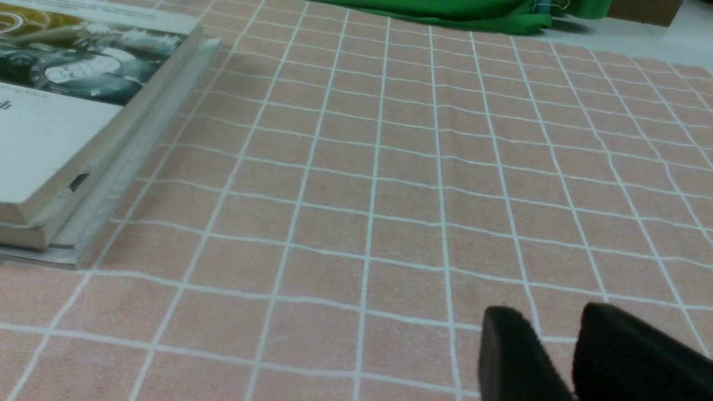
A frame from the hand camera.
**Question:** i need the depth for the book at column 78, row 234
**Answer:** 10.6 inches

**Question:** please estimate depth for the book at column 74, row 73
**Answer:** 13.1 inches

